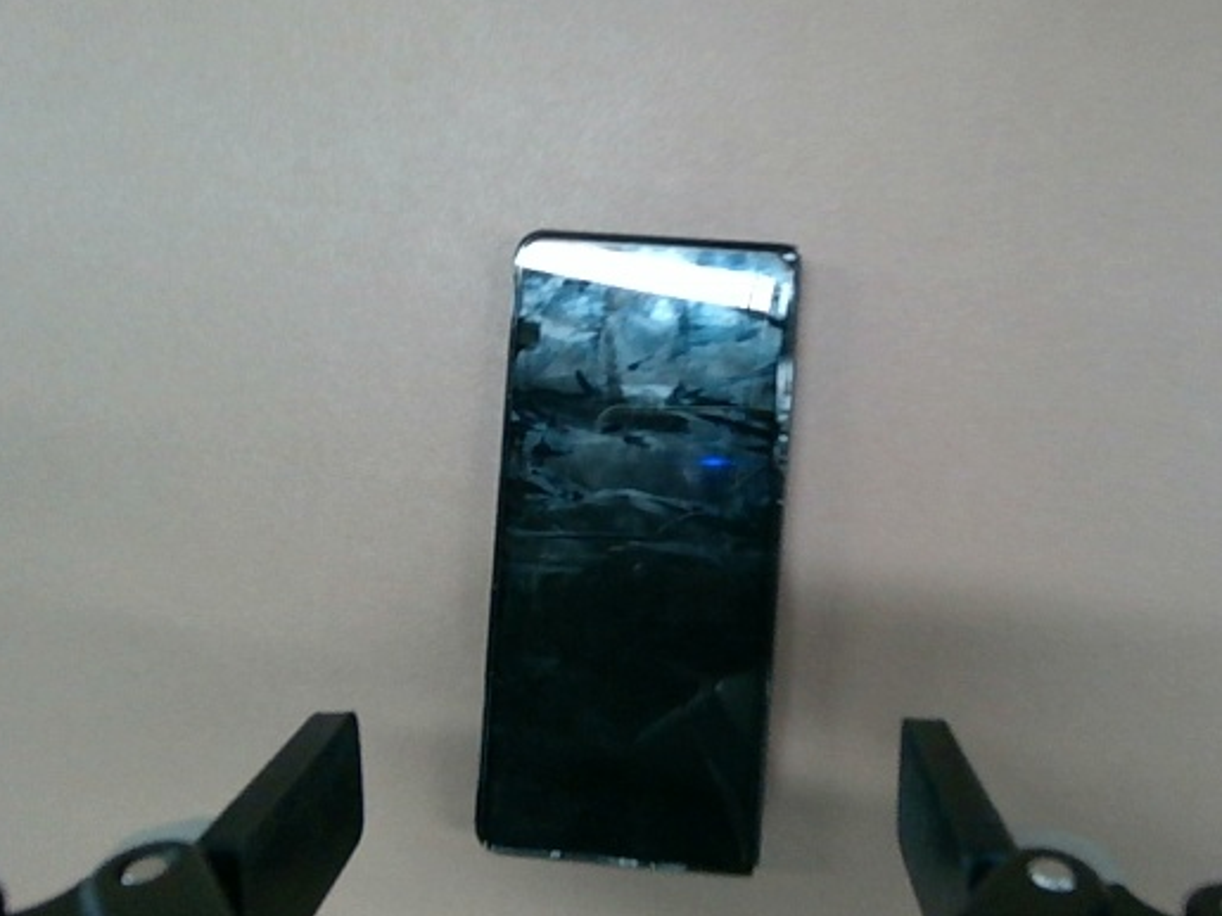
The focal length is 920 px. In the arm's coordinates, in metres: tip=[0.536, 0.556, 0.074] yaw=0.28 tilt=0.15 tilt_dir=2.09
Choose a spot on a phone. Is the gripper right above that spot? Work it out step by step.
Phone: at (639, 592)
Where the gripper would land: (661, 659)
Gap right in the image ≈ -0.005 m
Gap up in the image ≈ 0.016 m
Image right, in the arm's axes = (cos(yaw), sin(yaw)) = (cos(0.28), sin(0.28)) = (0.961, 0.276)
Image up, in the arm's axes = (-sin(yaw), cos(yaw)) = (-0.276, 0.961)
Move = gap right × image right + gap up × image up = -0.005 × (0.961, 0.276) + 0.016 × (-0.276, 0.961) = (-0.009, 0.014) m
Goal = tip + move = (0.536, 0.556) + (-0.009, 0.014) = (0.527, 0.570) m
Length of the move = √((-0.009)² + 0.014²) = 0.017 m
Lined up (within 0.02 m)? 0.017 < 0.02, so yes
